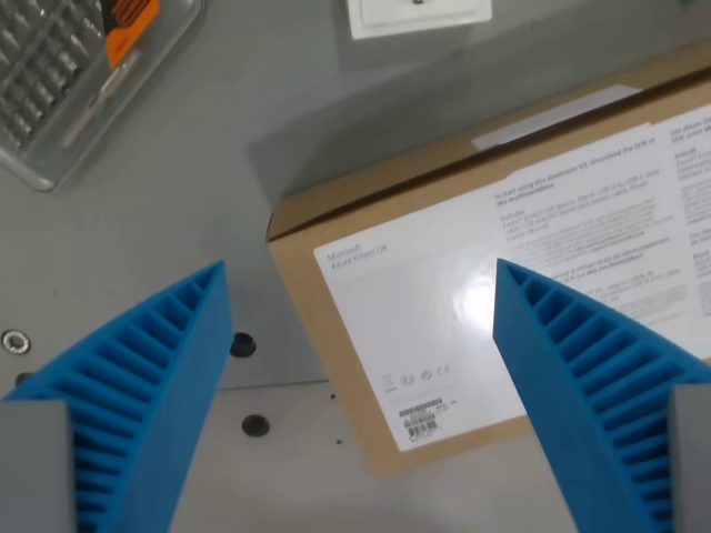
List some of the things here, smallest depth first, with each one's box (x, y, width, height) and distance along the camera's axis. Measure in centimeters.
1. brown cardboard box: [269, 74, 442, 401]; 31.4 cm
2. screwdriver bit: [0, 26, 21, 27]; 31.6 cm
3. screwdriver bit: [56, 18, 34, 39]; 31.6 cm
4. screwdriver bit: [46, 36, 35, 41]; 32.0 cm
5. screwdriver bit: [36, 53, 34, 39]; 32.3 cm
6. screwdriver bit: [21, 69, 36, 39]; 32.6 cm
7. clear plastic case: [0, 0, 203, 191]; 32.8 cm
8. screwdriver bit: [10, 83, 36, 38]; 32.9 cm
9. screwdriver bit: [0, 97, 33, 40]; 33.4 cm
10. screwdriver bit: [0, 121, 23, 29]; 33.6 cm
11. silver screw: [1, 330, 30, 25]; 40.8 cm
12. black screw: [230, 332, 27, 27]; 41.2 cm
13. black screw: [241, 414, 29, 24]; 43.8 cm

